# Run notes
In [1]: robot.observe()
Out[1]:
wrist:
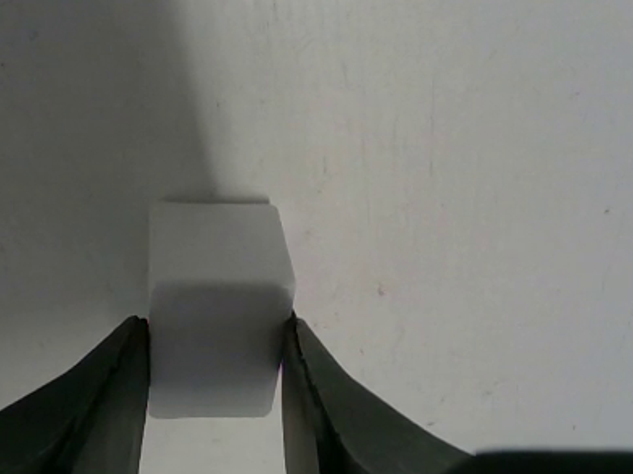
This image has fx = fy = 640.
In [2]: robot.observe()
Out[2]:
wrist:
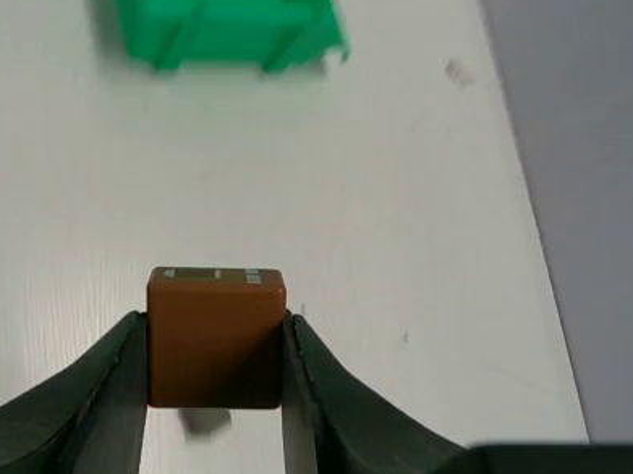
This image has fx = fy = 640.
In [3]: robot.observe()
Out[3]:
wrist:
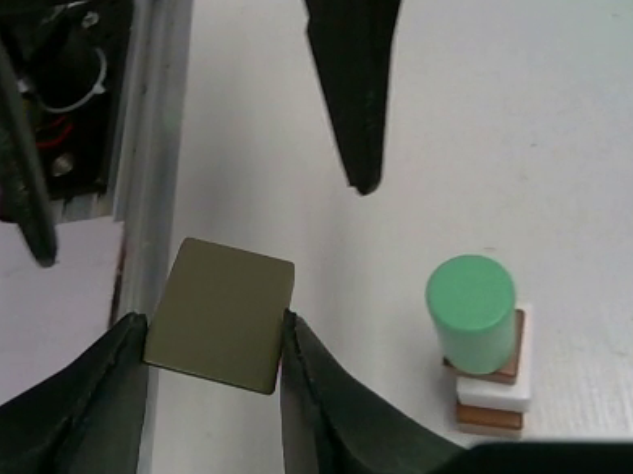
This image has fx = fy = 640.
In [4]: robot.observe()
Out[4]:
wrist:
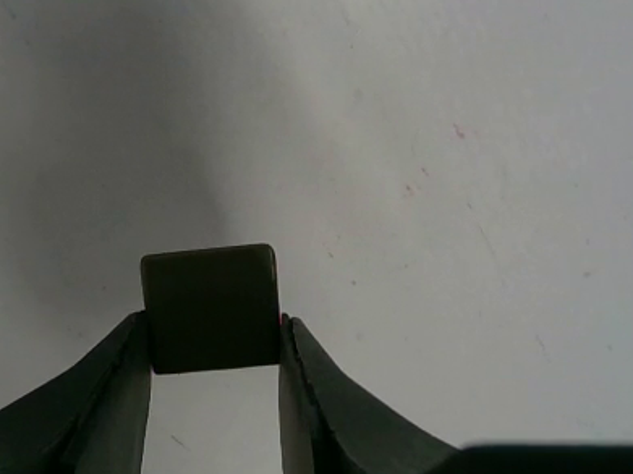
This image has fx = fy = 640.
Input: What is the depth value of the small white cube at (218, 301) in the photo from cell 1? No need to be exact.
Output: Maybe 13 cm.
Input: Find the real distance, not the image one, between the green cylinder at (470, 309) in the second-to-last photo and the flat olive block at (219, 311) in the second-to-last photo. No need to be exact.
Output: roughly 11 cm
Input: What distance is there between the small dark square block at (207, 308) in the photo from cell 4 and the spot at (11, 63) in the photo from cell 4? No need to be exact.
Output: roughly 8 cm
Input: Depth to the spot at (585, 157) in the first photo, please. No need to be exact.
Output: Estimated at 18 cm.
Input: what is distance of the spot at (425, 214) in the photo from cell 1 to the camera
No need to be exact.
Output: I'd say 17 cm.
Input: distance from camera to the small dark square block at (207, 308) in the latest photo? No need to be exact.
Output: 13 cm, roughly.
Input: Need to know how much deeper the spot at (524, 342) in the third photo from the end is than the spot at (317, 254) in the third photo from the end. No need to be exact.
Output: The spot at (524, 342) in the third photo from the end is farther by 8 cm.
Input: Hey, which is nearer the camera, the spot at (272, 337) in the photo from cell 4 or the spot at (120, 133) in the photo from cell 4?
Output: The spot at (272, 337) in the photo from cell 4 sits closer.
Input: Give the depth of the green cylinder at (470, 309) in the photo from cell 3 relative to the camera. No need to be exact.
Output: About 22 cm.
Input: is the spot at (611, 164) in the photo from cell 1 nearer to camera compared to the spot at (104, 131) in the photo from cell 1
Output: Nope.
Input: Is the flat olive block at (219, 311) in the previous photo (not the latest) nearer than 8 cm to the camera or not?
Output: Nope.
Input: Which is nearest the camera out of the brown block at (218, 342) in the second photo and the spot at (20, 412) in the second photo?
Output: The spot at (20, 412) in the second photo is closer to the camera.
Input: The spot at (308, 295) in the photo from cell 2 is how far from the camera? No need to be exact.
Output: About 46 cm from the camera.
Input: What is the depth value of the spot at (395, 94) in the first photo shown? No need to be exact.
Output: I'd say 15 cm.
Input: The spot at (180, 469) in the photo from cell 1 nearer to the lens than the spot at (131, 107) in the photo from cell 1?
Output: Nope.
